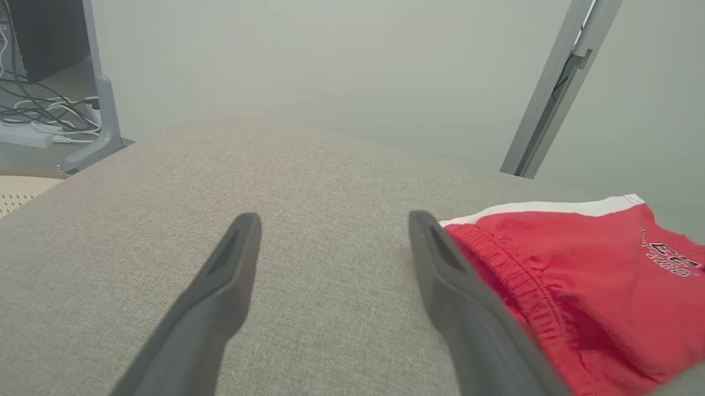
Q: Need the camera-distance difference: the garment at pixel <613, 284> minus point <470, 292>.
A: Around 13.5 cm, I think.
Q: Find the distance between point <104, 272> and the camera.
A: Depth: 23.6 cm.
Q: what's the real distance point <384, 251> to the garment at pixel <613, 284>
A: Best guess: 14.1 cm.
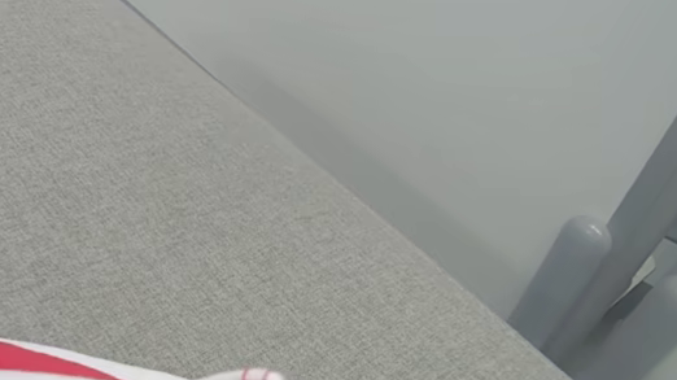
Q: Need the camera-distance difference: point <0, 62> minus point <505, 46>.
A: Around -11.0 cm, I think.
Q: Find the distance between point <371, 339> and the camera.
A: Depth: 25.9 cm.
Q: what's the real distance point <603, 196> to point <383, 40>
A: Best guess: 20.6 cm.
